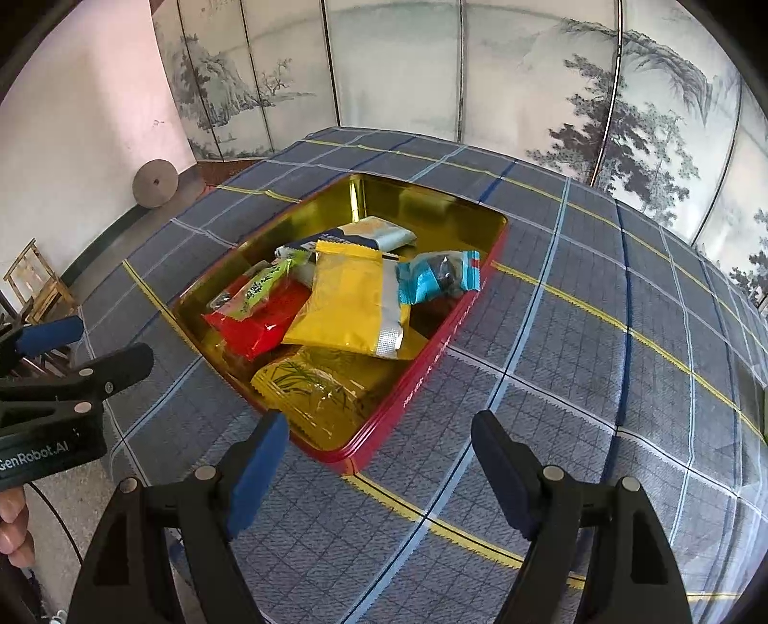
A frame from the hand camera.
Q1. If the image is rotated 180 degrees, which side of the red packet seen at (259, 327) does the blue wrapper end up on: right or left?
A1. left

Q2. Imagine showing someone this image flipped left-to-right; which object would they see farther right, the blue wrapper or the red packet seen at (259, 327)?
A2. the red packet

